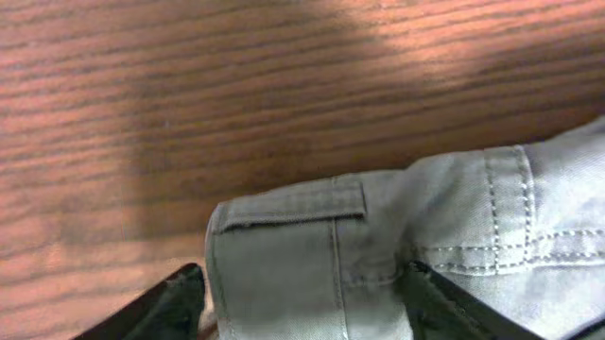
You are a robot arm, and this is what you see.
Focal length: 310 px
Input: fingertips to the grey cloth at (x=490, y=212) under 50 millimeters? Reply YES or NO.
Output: NO
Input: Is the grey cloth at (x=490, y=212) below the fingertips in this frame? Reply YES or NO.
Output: NO
